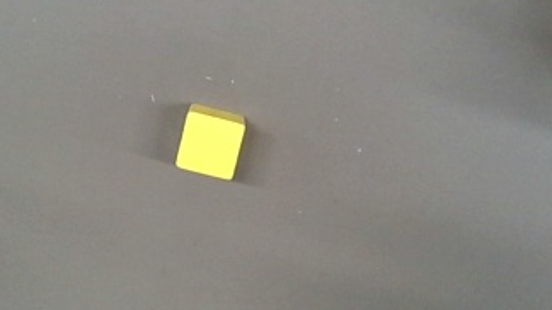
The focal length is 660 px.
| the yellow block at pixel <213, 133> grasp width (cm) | 5 |
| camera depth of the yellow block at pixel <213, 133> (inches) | 22 |
